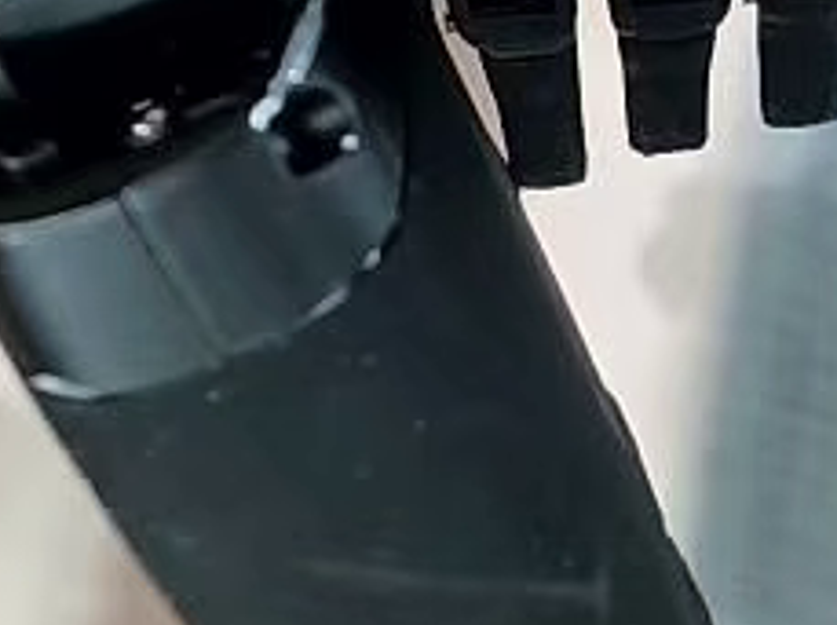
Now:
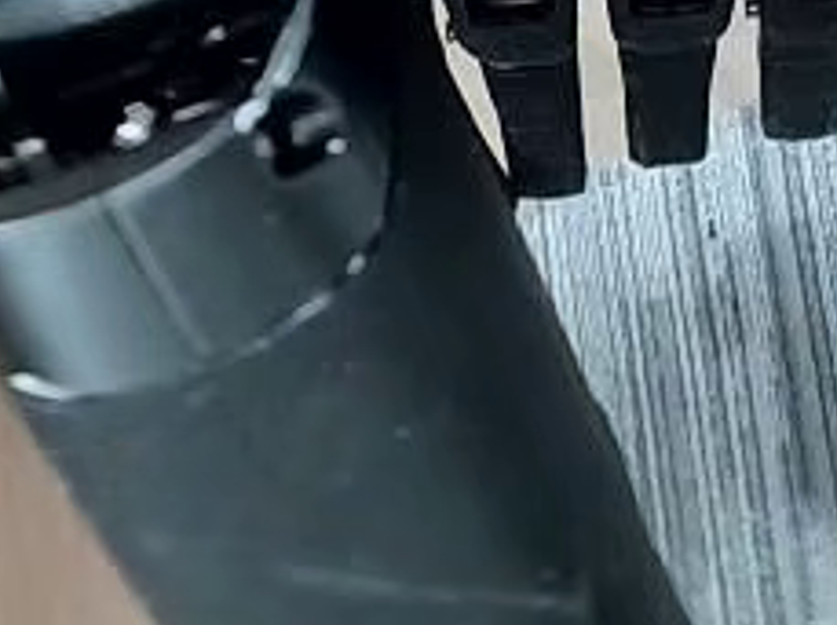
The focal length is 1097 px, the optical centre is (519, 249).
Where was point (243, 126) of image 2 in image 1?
moved
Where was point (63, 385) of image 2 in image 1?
on the gripper
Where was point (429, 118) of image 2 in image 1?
on the gripper
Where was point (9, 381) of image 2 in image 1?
on the gripper
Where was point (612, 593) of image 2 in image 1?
on the gripper
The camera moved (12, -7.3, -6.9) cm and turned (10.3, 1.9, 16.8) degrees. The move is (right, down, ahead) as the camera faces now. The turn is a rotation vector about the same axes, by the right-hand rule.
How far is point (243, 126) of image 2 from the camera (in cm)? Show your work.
Same point in image 1: it moved, so can't triangulate
Depth by eye ≈ 6.2 cm
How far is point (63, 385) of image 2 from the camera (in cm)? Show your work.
Same point in image 1: it moves with the camera, so can't triangulate
Depth by eye ≈ 6.5 cm
